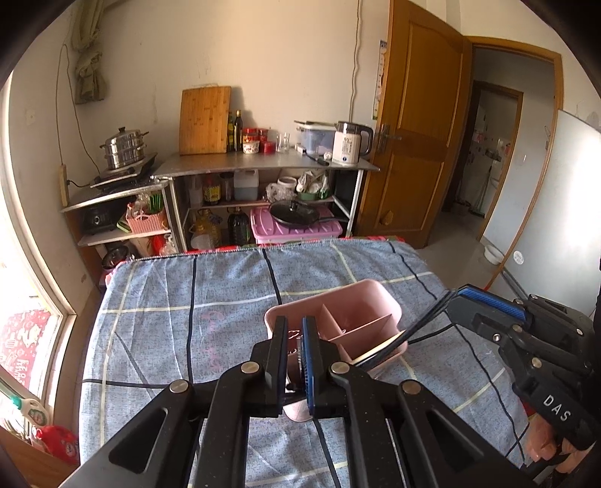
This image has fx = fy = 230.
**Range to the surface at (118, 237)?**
101.3 cm

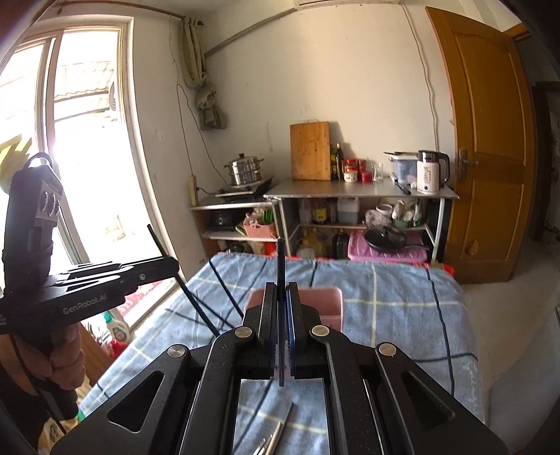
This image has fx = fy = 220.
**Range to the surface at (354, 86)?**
122.1 cm

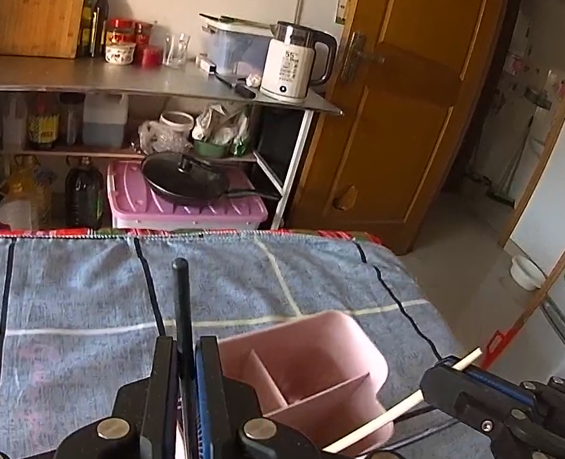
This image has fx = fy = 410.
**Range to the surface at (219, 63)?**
132.9 cm

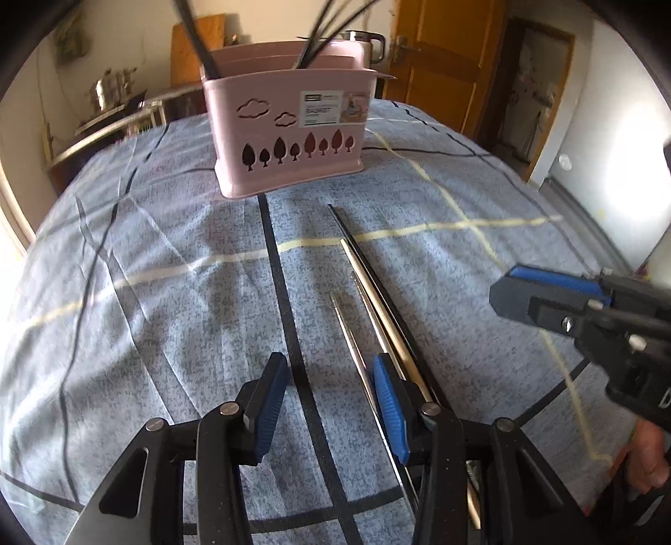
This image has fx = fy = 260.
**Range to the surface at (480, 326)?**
14.5 cm

